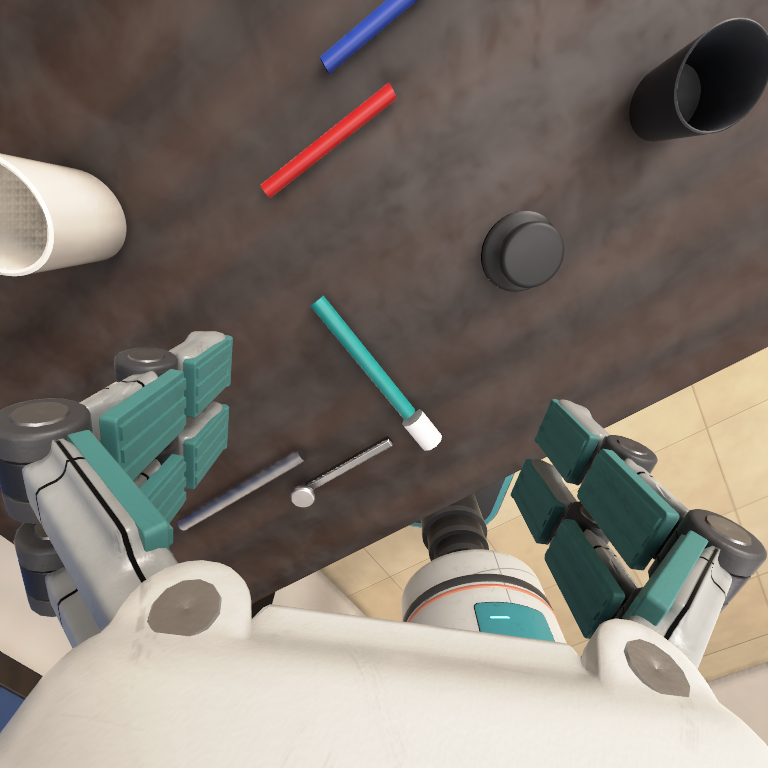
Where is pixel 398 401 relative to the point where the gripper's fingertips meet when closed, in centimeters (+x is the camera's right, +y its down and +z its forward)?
(1.4, 0.2, 22.9)

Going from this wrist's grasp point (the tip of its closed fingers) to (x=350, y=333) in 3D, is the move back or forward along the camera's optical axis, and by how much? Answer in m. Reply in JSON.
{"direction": "forward", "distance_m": 0.203}

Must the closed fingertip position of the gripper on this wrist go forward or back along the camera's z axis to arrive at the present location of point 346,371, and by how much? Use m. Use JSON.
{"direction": "forward", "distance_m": 0.232}

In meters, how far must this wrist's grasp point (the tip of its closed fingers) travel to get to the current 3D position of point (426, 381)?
0.242

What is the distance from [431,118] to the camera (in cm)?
29.5

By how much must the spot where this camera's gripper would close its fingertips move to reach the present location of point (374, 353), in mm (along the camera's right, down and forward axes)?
(-10, -46, 225)

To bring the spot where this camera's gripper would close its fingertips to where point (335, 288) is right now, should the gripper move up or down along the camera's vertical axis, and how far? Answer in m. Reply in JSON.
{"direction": "up", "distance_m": 0.104}

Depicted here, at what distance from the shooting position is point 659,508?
90 mm

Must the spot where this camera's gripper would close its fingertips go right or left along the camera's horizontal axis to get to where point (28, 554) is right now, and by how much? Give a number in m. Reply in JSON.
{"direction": "left", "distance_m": 0.073}

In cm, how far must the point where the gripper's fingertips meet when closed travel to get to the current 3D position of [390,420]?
25.7

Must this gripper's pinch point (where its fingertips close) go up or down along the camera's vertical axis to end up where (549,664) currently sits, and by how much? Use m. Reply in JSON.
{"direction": "down", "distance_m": 0.023}

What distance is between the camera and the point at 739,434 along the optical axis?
1.355 meters

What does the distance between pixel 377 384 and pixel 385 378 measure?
0.010m

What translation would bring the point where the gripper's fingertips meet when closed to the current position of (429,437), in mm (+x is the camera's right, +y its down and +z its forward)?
(47, 40, 241)

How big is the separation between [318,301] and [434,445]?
0.187 meters

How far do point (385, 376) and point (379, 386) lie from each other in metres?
0.012

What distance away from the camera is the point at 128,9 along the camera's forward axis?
26.7cm

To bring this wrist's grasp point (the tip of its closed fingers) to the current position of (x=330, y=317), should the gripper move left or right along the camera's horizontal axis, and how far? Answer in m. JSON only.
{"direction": "left", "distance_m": 0.049}

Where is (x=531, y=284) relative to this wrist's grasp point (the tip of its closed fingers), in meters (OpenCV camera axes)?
(0.123, -0.098, 0.164)

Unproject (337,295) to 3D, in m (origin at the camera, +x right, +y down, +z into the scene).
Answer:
(-0.043, -0.083, 0.350)
